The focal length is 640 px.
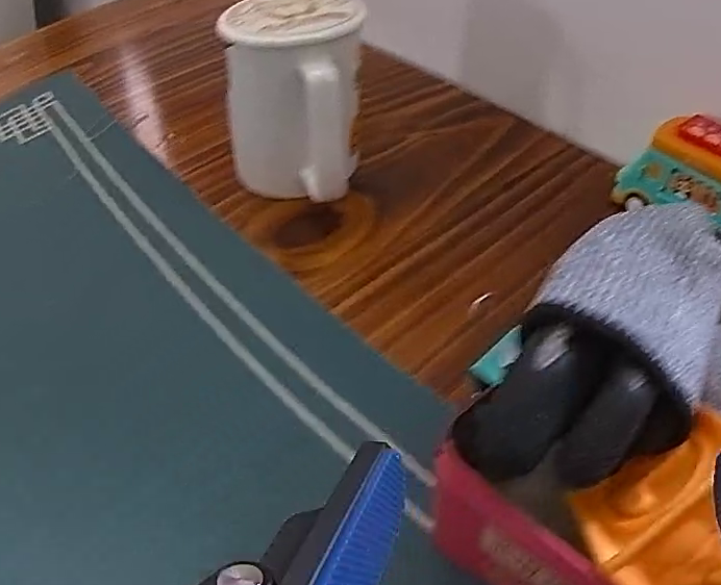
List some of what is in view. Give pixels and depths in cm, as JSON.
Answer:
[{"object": "toy van", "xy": [696, 174], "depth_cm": 31.1}, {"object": "grey glove", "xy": [644, 314], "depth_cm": 15.7}]

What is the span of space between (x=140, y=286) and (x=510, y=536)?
0.23 metres

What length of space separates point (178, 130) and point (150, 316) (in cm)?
18.3

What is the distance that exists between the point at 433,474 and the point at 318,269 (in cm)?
13.2

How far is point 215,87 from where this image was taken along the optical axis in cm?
49.0

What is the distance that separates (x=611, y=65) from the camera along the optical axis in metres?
0.37

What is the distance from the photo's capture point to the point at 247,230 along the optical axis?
356 millimetres

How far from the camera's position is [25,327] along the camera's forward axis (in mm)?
305

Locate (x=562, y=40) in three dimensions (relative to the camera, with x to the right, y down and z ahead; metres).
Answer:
(0.127, -0.171, 0.391)

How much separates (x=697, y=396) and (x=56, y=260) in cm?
33.0

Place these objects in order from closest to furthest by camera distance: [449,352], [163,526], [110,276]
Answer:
1. [163,526]
2. [449,352]
3. [110,276]

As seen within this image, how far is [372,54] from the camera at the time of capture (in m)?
0.53

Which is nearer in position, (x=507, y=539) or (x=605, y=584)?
(x=605, y=584)

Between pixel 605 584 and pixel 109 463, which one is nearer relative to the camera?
pixel 605 584

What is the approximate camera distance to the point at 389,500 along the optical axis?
4.23 inches

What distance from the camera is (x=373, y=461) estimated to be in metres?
0.11

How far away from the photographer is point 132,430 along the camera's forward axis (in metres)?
0.26

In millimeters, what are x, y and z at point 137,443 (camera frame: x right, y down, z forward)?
(-97, 61, 255)
